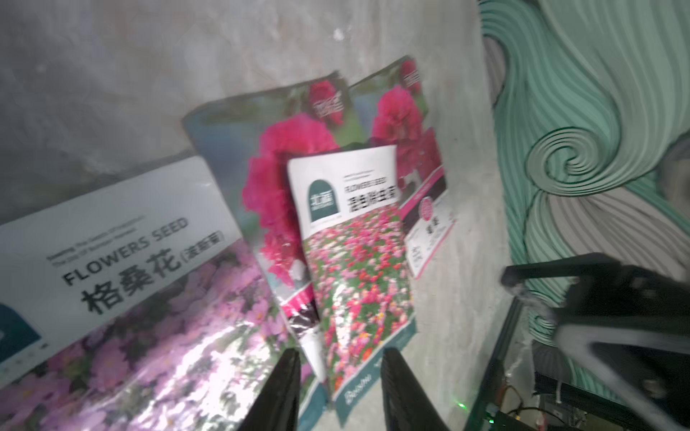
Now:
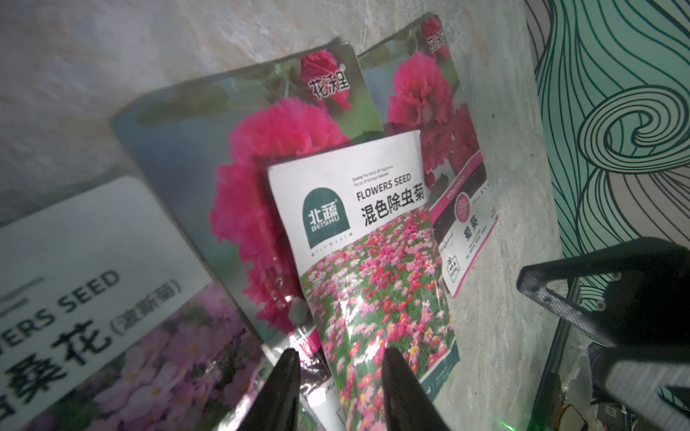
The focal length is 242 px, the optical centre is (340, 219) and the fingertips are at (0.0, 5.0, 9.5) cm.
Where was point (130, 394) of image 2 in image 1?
[189, 303]
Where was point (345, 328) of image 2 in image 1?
[331, 286]
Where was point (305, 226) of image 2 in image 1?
[308, 205]
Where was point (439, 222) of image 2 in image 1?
[407, 218]
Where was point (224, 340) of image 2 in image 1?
[248, 280]
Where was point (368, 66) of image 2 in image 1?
[358, 94]
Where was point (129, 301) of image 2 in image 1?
[193, 240]
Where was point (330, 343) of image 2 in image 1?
[320, 295]
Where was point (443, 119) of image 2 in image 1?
[414, 138]
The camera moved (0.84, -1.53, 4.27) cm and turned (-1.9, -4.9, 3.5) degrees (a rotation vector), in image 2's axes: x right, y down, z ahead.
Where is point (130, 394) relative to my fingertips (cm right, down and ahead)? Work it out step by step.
In image 1: (189, 303)
Lens distortion: small
Without the rotation = (189, 303) rotated by (1.9, 4.9, -3.5) degrees = (223, 298)
Disparity in y = 298 - 394 = -96 px
Pixels from centre = 298 - 219 = 79 px
Depth = (focal length * move down - pixels from centre * move ahead) / disparity = (242 * (-1.53) - 79 * 4.27) / (-96) = (-370.26 - 337.33) / (-96) = -707.59 / (-96) = 7.4 cm
Right of the camera ~ -6.4 cm
Down from the camera ~ 5.0 cm
Offset = (right, down, depth) - fingertips = (-6.4, 5.0, 7.4) - (0.0, 5.0, 9.5) = (-6.4, 0.0, -2.1) cm
Is that point where the fingertips would close? no
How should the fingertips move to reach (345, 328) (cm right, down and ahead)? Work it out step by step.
In image 1: (331, 286)
Lens distortion: small
Without the rotation = (331, 286) rotated by (1.9, 4.9, -3.5) degrees = (356, 277)
Disparity in y = 277 - 328 = -51 px
Pixels from centre = 277 - 219 = 58 px
Depth = (focal length * move down - pixels from centre * move ahead) / disparity = (242 * (-1.53) - 58 * 4.27) / (-51) = (-370.26 - 247.66) / (-51) = -617.92 / (-51) = 12.1 cm
Right of the camera ~ 0.3 cm
Down from the camera ~ 5.1 cm
Offset = (right, down, depth) - fingertips = (0.3, 5.1, 12.1) - (0.0, 5.0, 9.5) = (0.3, 0.1, 2.6) cm
Is that point where the fingertips would close? no
